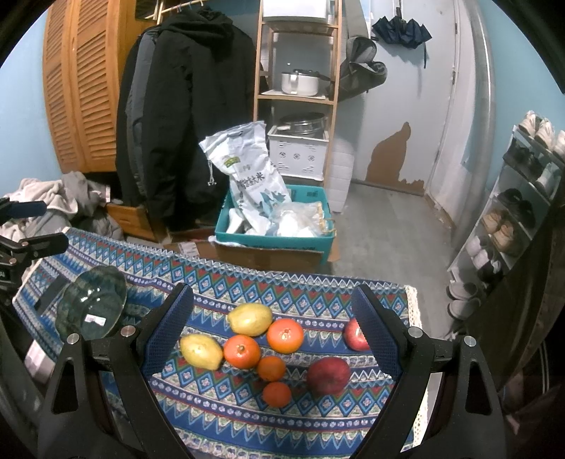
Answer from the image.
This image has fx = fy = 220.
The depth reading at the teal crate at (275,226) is 26 inches.
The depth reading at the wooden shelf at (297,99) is 27 inches.
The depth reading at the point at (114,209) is 38 inches.
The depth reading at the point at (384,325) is 3 inches.
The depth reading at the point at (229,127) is 27 inches.
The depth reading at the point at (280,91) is 31 inches.
